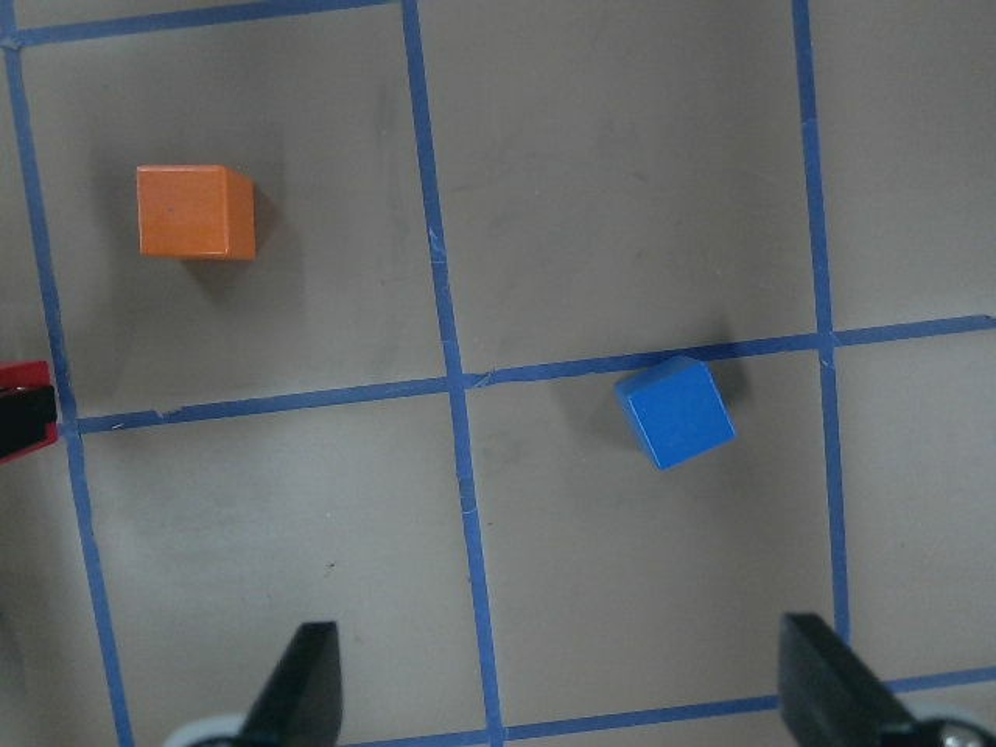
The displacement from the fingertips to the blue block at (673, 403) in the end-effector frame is 8 centimeters to the right, 1 centimeter up and 25 centimeters forward.
